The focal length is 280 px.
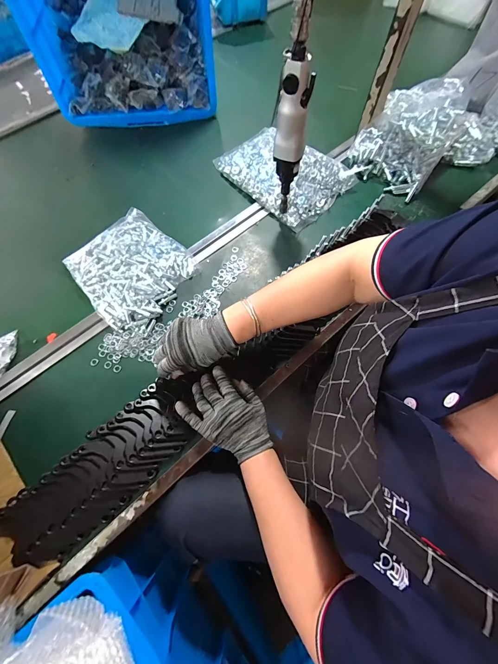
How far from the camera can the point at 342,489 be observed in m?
0.267

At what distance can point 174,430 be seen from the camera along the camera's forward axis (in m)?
0.439

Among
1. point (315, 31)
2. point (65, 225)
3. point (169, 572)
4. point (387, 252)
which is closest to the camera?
point (387, 252)

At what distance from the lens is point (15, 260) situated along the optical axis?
0.622 metres

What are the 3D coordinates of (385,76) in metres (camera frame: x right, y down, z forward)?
(0.265, -0.499, 0.553)

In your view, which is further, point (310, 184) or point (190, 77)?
point (190, 77)

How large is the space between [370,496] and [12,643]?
0.448m

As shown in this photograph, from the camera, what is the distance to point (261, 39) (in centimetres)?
95.1

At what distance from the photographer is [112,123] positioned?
2.404 ft

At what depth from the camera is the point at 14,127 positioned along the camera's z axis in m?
0.732

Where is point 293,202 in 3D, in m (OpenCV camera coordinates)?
(0.094, -0.273, 0.597)

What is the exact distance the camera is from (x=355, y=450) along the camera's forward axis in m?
0.262

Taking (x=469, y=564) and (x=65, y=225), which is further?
(x=65, y=225)

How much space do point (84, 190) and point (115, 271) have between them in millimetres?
302

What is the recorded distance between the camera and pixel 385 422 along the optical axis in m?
0.236

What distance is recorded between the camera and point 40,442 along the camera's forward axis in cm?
44.6

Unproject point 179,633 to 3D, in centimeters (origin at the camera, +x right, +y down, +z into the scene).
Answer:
(-11.3, 48.7, 45.8)

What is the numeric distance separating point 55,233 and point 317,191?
59.9 cm

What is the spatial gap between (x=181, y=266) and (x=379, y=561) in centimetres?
51.0

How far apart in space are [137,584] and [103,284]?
19.24 inches

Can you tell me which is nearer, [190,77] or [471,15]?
[190,77]

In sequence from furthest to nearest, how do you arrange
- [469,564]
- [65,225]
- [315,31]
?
[315,31] > [65,225] > [469,564]

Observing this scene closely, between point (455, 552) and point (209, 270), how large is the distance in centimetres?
51.5
